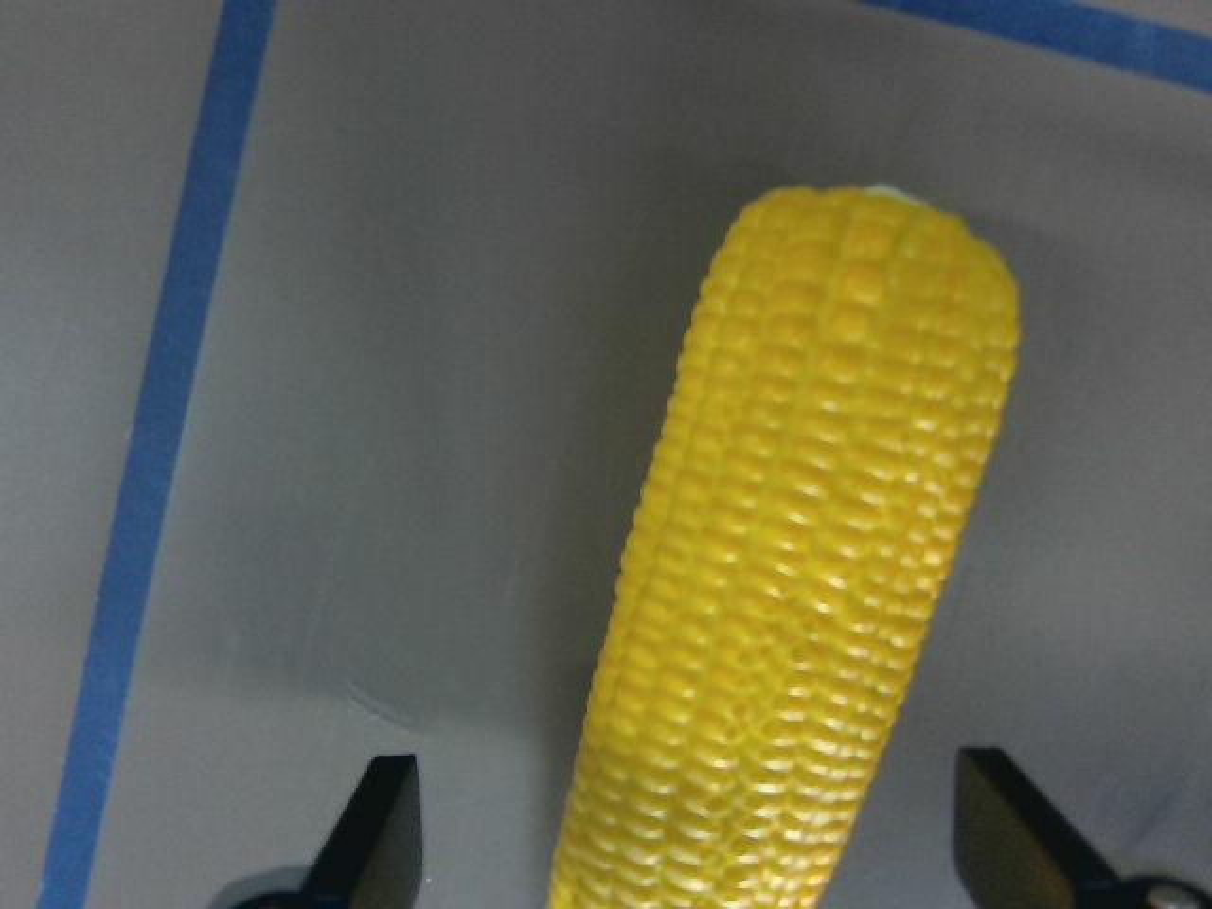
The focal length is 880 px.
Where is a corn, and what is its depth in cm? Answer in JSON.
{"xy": [847, 360], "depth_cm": 12.4}
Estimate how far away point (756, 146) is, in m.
0.164
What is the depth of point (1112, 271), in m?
0.164
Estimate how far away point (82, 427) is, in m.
0.170
